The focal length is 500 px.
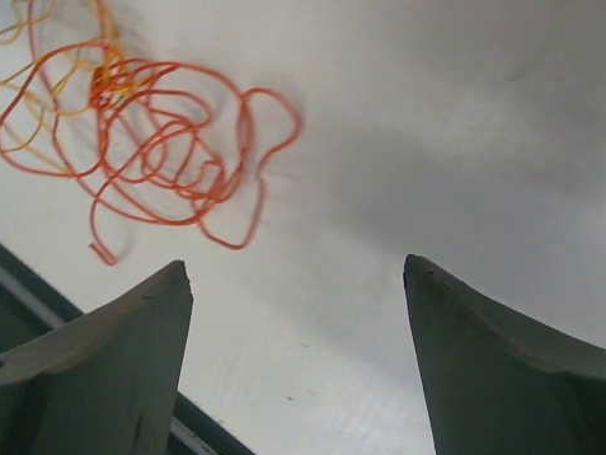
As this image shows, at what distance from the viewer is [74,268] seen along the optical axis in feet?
0.927

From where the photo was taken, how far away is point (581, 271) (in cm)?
16.7

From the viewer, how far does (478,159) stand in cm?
17.4

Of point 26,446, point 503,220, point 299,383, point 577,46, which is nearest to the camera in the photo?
point 26,446

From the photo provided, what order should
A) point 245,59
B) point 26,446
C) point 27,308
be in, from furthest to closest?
1. point 27,308
2. point 245,59
3. point 26,446

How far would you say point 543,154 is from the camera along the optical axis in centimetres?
16.5

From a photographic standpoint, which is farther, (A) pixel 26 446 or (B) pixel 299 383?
(B) pixel 299 383

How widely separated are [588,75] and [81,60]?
0.227 meters

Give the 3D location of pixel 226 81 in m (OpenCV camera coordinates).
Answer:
(-0.033, -0.063, 0.212)

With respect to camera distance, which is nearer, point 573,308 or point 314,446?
point 573,308

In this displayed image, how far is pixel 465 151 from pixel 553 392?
0.405ft

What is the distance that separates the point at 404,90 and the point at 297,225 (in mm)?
70

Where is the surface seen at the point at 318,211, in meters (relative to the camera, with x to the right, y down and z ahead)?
(0.006, -0.007, 0.205)

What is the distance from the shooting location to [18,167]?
28.8cm

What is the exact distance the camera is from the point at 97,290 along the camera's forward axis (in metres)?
0.278

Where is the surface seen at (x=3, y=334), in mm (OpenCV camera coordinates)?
(-197, 70, 324)

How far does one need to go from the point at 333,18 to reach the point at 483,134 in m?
0.071

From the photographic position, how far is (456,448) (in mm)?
107

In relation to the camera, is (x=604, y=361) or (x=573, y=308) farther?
(x=573, y=308)

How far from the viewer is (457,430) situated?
10.5cm

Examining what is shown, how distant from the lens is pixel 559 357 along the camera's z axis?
7.5 cm

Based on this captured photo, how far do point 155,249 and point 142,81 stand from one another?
0.269 ft

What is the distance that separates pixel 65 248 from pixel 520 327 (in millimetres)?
260
